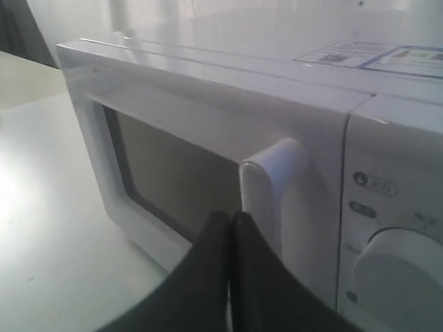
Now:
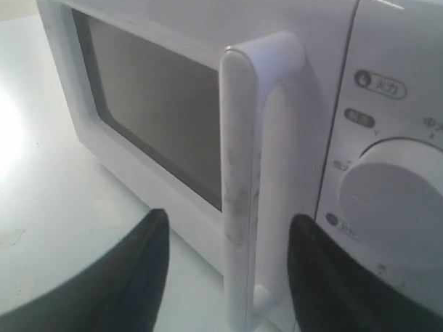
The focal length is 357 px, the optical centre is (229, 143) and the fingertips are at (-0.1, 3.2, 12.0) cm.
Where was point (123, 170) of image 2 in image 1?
[151, 244]
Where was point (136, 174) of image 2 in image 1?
[164, 248]
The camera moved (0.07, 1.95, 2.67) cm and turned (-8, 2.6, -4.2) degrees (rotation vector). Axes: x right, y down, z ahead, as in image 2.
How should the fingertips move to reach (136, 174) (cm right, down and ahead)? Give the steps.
In image 1: (164, 248)
Lens distortion: small
Corrected for the turn = (164, 248) rotated by (8, -2.6, 4.2) degrees = (144, 191)
Shift in y = 191 - 174 = 17 px
Pixels from centre = 191 - 143 = 48 px
Depth = (focal length × move down - pixels from centre × move ahead) / shift = (357 × 1.95 - 48 × 2.67) / 17 = (696.15 - 128.16) / 17 = 567.99 / 17 = 33.4 cm
Right of the camera = (x - centre x) × depth / focal length = (136 - 229) × 33.4 / 357 = -8.7 cm
Down from the camera = (y - centre y) × depth / focal length = (174 - 143) × 33.4 / 357 = 2.9 cm
From the fingertips = (right, down, depth) - fingertips = (-8.7, 2.9, 33.4) - (-0.1, 3.2, 12.0) = (-8.6, -0.3, 21.4) cm
Would closing now pinch that exact spot? no
